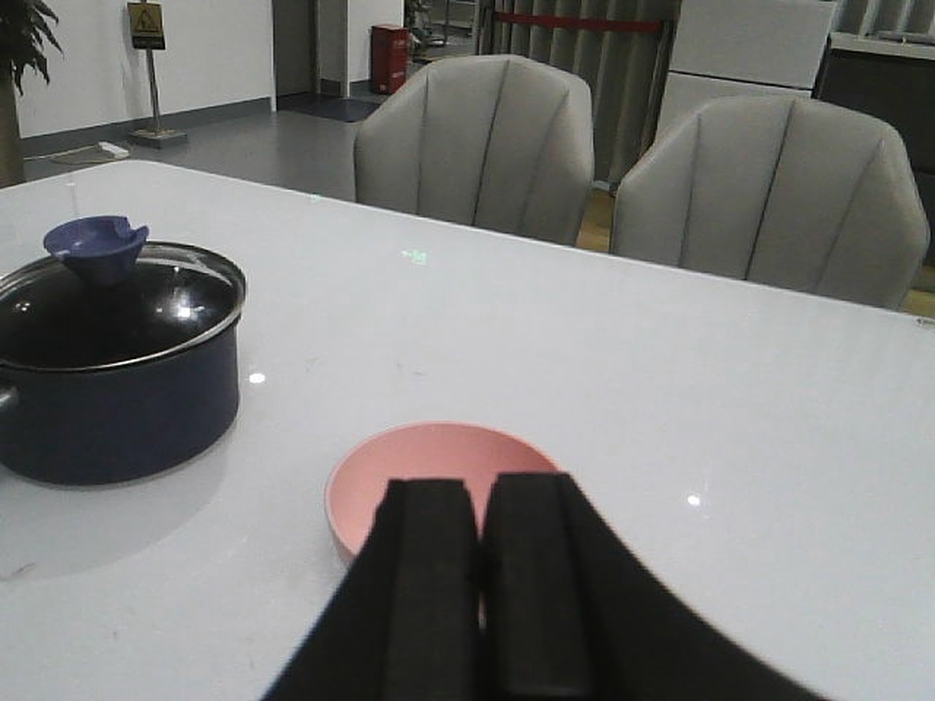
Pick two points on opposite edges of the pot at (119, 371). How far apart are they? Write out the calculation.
Real size ≈ 13.1 cm
Edges: (122, 279), (122, 479)
Size in the image = 479 − 279 = 200 px
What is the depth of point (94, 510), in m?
0.44
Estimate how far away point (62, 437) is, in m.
0.43
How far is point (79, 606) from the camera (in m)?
0.37
